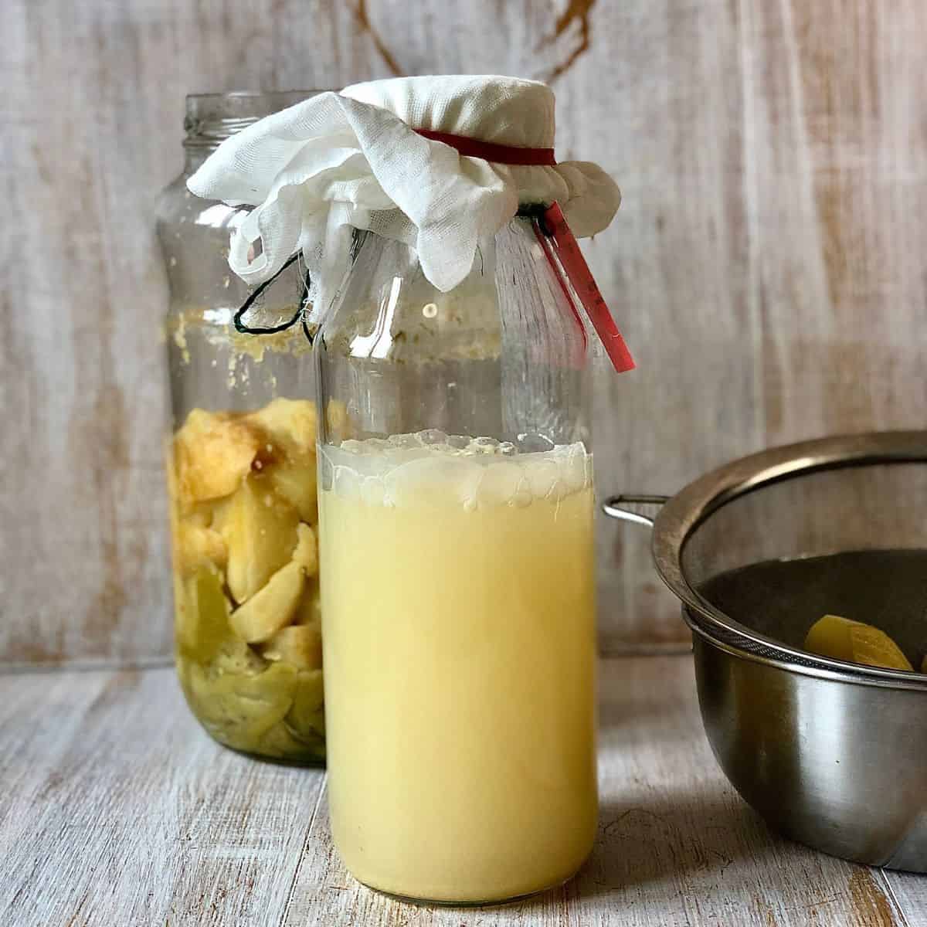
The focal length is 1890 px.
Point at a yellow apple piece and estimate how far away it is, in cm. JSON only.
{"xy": [256, 537], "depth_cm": 72.4}
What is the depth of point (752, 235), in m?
0.832
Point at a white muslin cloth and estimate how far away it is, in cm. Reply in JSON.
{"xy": [395, 176], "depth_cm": 57.4}
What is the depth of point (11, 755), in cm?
76.4
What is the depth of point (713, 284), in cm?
83.7
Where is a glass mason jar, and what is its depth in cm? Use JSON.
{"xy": [459, 573], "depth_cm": 61.2}
